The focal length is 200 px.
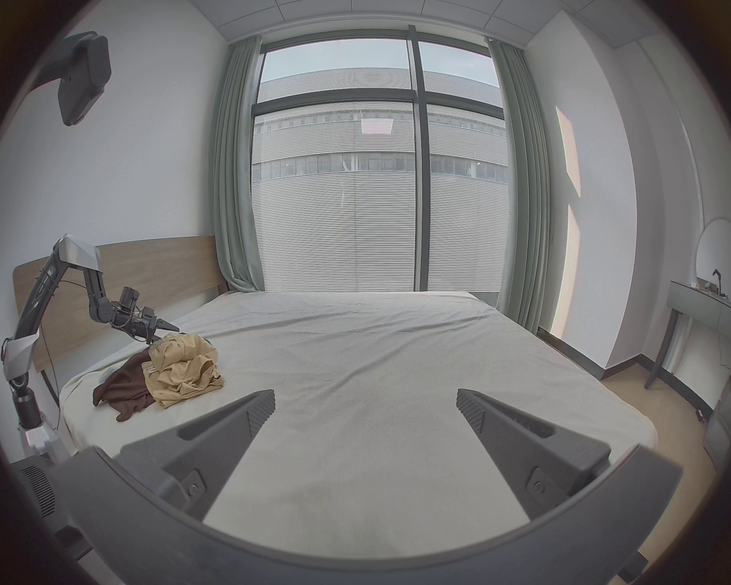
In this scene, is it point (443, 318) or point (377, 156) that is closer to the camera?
point (443, 318)

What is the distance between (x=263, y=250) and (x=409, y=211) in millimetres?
1248

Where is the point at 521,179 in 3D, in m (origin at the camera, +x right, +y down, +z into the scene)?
(1.223, -0.879, 1.148)

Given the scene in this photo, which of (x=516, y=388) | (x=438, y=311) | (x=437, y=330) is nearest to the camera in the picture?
(x=516, y=388)

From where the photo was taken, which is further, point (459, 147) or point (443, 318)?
point (459, 147)

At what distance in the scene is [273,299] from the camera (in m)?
1.29

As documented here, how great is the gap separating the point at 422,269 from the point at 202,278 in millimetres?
1642

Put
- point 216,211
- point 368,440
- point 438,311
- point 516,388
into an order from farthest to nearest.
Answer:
point 216,211, point 438,311, point 516,388, point 368,440

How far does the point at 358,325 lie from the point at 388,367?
340 millimetres

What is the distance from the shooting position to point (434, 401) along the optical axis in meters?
0.44

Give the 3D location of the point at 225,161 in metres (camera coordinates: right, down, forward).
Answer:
(-1.074, -1.012, 1.144)

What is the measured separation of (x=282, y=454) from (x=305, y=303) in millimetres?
978

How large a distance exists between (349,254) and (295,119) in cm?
128.3

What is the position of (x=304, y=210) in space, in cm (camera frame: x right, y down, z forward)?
(-48.7, -66.4, 147.6)

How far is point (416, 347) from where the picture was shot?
27.79 inches

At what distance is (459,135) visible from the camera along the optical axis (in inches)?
48.23

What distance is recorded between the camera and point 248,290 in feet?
4.75

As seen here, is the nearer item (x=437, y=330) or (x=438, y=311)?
(x=437, y=330)

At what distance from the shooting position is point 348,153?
1.37 meters

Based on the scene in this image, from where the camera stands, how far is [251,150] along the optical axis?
4.247ft

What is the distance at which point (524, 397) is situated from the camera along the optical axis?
399 millimetres

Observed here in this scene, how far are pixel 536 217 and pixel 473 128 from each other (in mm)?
892

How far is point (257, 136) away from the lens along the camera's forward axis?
1301mm
